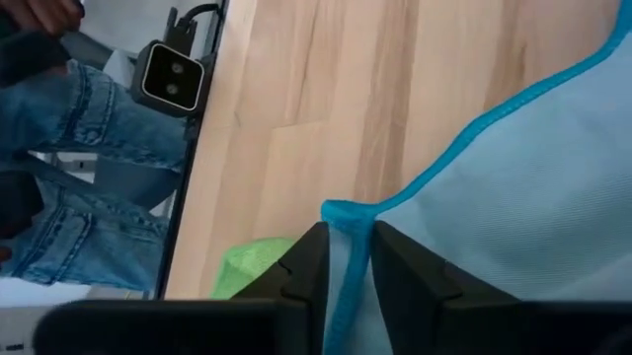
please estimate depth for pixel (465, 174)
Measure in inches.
5.0 in
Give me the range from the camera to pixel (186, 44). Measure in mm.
270 mm
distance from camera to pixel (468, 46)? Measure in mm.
141 mm
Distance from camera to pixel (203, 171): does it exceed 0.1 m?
Yes
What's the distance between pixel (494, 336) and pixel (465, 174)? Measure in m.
0.095 m
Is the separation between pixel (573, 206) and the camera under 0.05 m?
No
